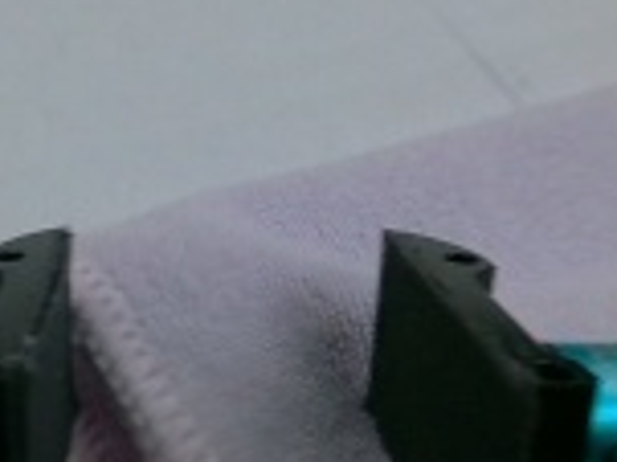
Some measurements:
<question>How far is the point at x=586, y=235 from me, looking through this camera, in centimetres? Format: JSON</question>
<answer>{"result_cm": 17.3}</answer>
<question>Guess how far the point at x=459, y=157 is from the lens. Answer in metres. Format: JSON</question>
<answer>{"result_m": 0.175}</answer>
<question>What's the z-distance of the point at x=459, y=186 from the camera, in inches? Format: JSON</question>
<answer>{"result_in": 6.7}</answer>
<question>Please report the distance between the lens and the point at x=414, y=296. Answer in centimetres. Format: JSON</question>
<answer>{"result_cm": 9.7}</answer>
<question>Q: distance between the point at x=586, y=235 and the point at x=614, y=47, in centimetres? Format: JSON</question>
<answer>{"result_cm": 6.4}</answer>
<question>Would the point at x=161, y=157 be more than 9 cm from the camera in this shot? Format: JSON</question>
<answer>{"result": true}</answer>
